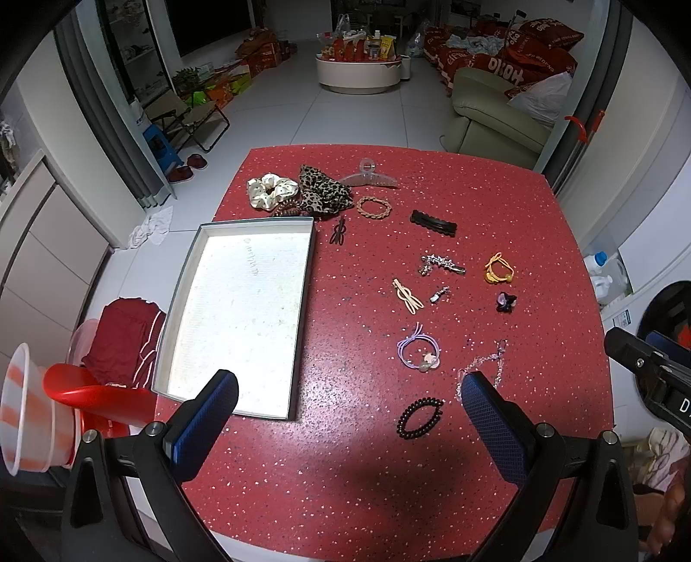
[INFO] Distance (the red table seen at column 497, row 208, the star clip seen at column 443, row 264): 211 mm
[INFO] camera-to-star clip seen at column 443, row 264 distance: 385 mm
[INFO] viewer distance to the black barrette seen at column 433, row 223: 427 mm
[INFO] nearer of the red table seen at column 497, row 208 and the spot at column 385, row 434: the spot at column 385, row 434
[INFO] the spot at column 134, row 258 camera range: 1137 mm
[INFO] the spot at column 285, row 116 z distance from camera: 1716 mm
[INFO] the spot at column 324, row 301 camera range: 371 mm
